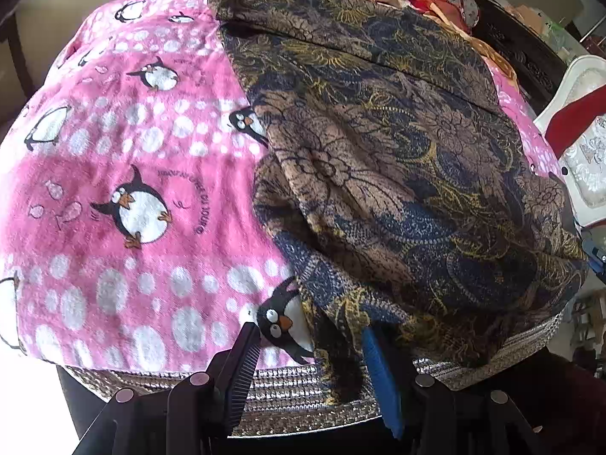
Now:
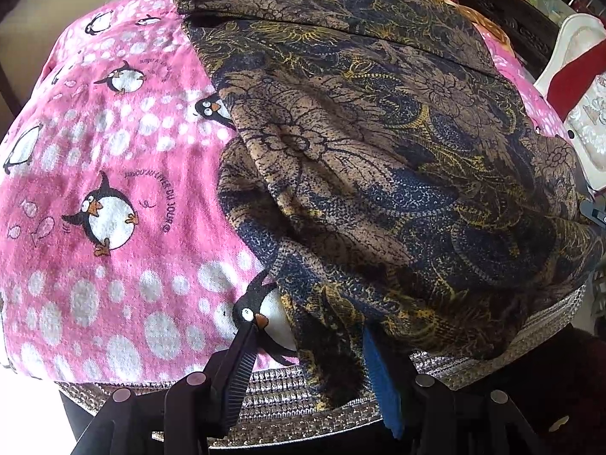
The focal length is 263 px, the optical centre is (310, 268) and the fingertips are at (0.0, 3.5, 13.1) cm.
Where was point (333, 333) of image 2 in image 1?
[344, 339]
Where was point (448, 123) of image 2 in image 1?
[452, 160]
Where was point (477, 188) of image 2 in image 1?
[471, 222]
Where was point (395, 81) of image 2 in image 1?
[409, 117]
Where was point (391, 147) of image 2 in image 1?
[402, 180]
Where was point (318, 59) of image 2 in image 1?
[342, 86]
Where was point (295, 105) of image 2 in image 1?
[324, 132]
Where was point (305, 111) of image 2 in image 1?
[332, 140]
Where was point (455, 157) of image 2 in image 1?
[454, 192]
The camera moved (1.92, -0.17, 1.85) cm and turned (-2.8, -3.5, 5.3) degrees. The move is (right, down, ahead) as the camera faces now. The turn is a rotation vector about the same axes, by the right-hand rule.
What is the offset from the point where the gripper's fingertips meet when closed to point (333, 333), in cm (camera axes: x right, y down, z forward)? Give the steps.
In image 1: (344, 339)
Lens distortion: small
Corrected for the turn = (344, 339) rotated by (2.8, 3.5, -5.3) degrees = (366, 322)
Shift in x = 366 - 333 = 33 px
Pixels from centre = 366 - 310 = 56 px
Depth = (focal length · move right - pixels from centre · move ahead) / shift = (263 · 1.92 - 56 · 1.85) / 33 = (504.96 - 103.6) / 33 = 401.36 / 33 = 12.2 cm
Right of the camera = (x - centre x) · depth / focal length = (333 - 310) · 12.2 / 263 = 1.1 cm
Down from the camera = (y - centre y) · depth / focal length = (333 - 268) · 12.2 / 263 = 3.0 cm
Offset = (right, down, depth) - fingertips = (1.1, 3.0, 12.2) - (0.0, 3.5, 13.1) = (1.1, -0.5, -0.9) cm
Between the fingers? yes
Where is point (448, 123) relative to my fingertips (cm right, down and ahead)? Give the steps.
In image 1: (452, 160)
Lens distortion: too large to triangulate
Depth by eye ≈ 16.8 cm
Right of the camera ≈ 11.3 cm
Down from the camera ≈ -11.8 cm
Offset = (right, down, depth) - fingertips = (11.3, -11.8, 16.8) - (0.0, 3.5, 13.1) = (11.3, -15.3, 3.7) cm
Between the fingers? no
